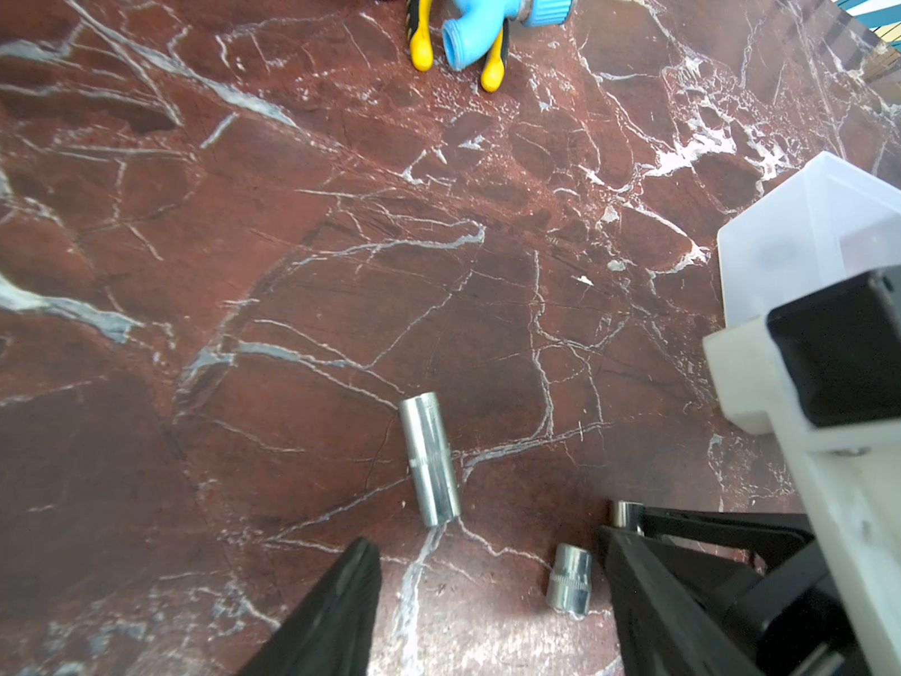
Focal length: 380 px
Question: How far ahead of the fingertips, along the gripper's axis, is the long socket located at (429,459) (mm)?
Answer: 51

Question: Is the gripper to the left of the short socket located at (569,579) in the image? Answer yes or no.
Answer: Yes

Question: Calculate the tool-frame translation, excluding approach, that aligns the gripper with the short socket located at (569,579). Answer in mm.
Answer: right by 33, then down by 72

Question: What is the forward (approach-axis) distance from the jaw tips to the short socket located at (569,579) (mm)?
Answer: 38

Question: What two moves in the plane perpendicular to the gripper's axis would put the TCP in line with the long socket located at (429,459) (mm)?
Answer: left by 25, then down by 21

